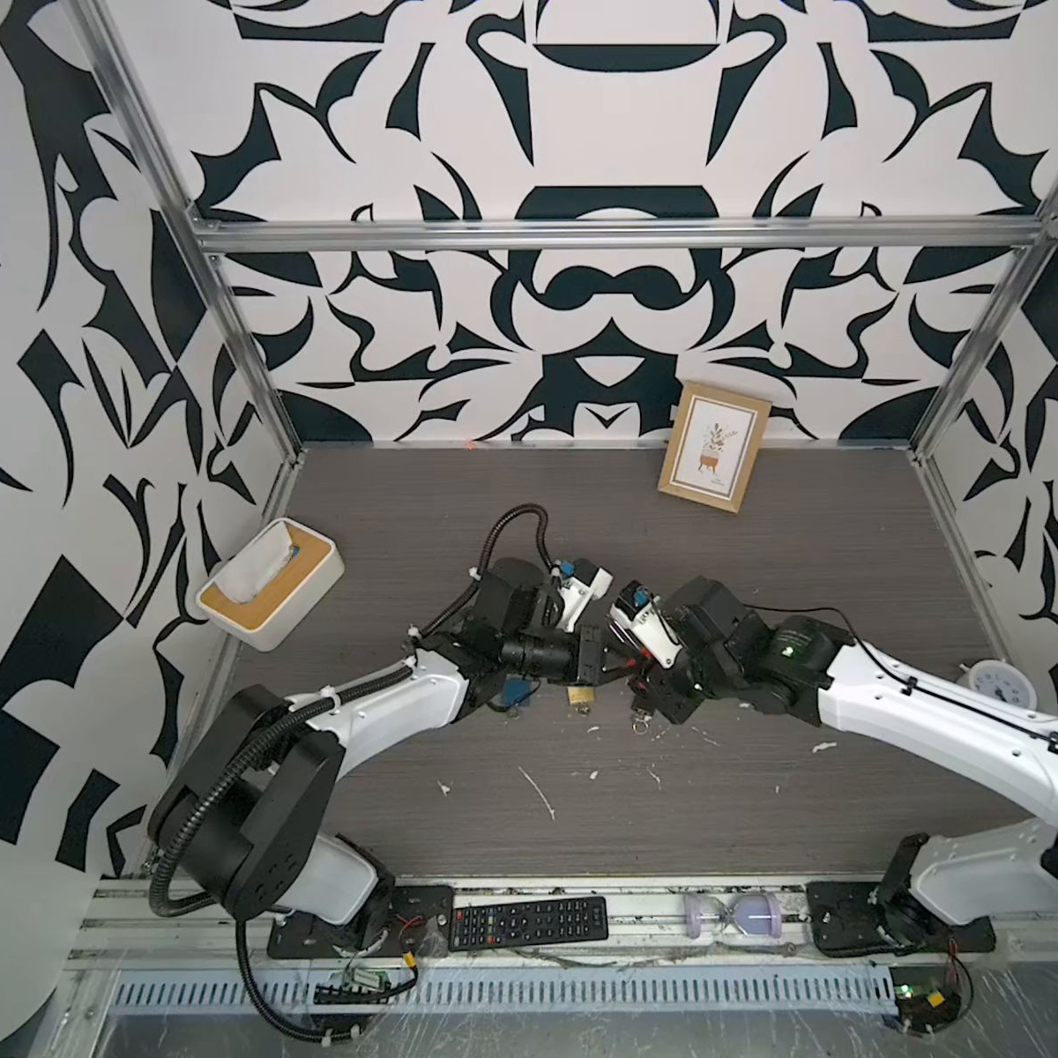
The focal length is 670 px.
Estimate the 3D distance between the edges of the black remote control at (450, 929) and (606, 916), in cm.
17.3
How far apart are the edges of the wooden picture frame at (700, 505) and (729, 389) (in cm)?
20.1
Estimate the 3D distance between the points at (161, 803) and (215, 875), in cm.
6.7
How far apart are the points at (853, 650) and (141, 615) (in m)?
0.853
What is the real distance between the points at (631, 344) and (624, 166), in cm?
29.7
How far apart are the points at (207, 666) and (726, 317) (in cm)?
97.9
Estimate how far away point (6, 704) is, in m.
0.653
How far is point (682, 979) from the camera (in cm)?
72.3
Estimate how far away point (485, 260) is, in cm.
101.0
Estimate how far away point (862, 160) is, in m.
0.895
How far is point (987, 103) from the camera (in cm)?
84.4
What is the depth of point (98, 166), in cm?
79.2
